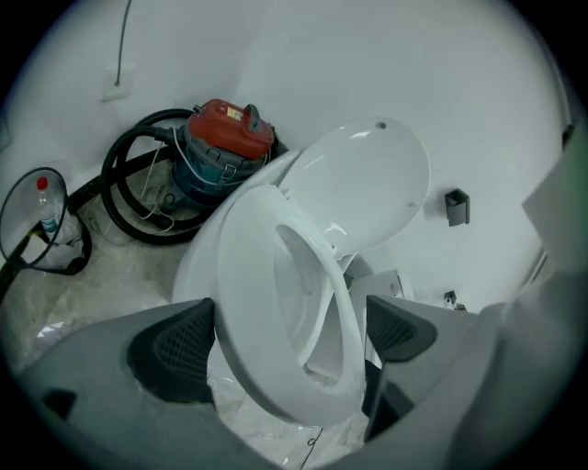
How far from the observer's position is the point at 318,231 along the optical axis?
42.0 centimetres

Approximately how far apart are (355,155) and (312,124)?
1.327 feet

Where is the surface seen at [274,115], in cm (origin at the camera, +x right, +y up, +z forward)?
(-9.9, 59.0, 57.0)

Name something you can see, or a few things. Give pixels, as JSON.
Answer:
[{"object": "seat", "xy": [277, 304]}]

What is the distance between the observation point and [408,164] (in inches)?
11.82

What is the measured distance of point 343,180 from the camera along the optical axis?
35.6 cm

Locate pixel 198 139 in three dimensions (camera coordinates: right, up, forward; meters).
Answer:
(-0.285, 0.281, 0.320)

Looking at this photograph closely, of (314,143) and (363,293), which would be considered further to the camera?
(363,293)

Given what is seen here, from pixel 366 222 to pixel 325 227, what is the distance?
0.130 meters

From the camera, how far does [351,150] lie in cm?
30.7

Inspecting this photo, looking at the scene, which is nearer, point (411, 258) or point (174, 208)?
point (174, 208)

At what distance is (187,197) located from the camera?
48.1 centimetres

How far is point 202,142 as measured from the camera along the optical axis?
1.070 ft

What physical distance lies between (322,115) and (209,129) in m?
0.495

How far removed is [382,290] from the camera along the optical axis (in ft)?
2.230

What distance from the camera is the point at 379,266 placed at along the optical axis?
3.152 ft

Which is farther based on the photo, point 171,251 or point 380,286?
point 380,286

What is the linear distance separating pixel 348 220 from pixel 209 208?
58.2 cm
